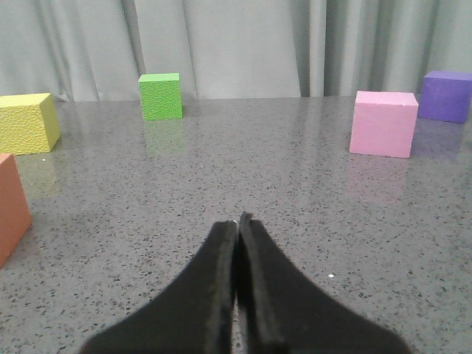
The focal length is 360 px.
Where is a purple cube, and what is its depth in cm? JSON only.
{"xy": [446, 95], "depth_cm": 50.7}
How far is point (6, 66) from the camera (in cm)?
66.9
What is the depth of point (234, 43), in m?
0.654
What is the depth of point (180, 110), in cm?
56.4
